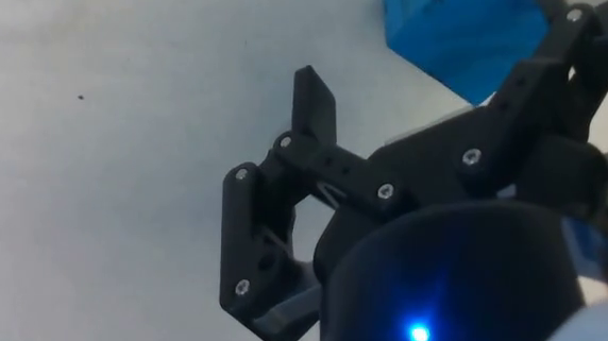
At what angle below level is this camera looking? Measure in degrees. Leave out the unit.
46
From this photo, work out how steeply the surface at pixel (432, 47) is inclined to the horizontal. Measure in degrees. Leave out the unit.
13
